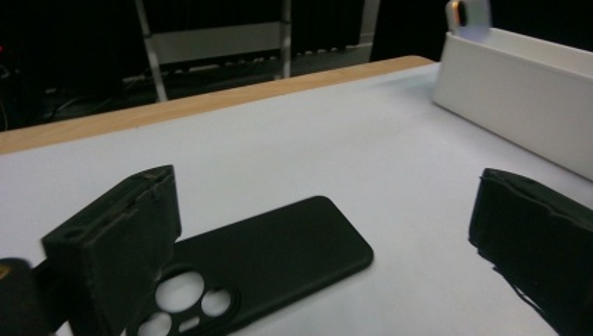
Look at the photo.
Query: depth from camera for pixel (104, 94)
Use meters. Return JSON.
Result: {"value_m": 1.535}
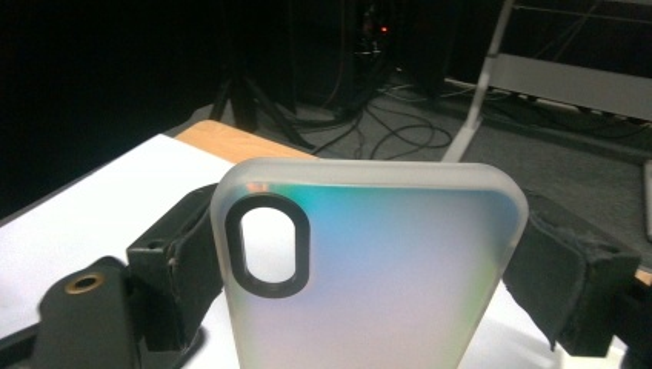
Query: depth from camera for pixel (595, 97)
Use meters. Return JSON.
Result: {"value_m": 1.322}
